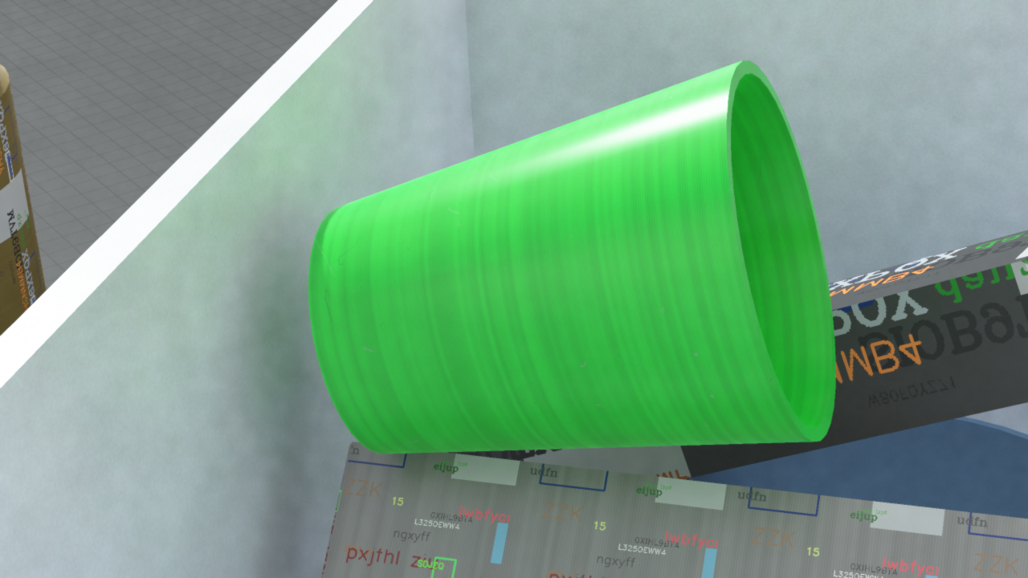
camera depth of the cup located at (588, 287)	43.2 centimeters
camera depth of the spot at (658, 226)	42.5 centimeters
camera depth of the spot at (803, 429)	44.2 centimeters
